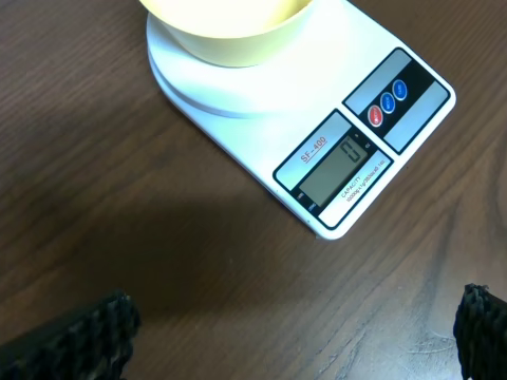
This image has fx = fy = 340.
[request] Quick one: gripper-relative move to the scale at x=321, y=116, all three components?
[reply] 0.016 m to the right, 0.013 m up and 0.168 m forward
